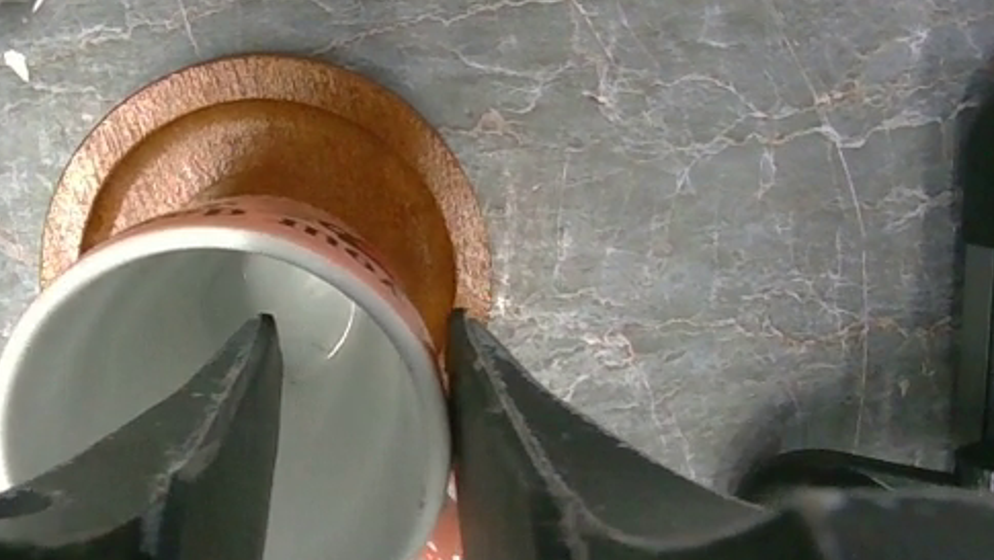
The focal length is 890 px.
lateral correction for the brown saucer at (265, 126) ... Left
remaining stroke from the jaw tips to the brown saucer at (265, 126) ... 6.9 centimetres
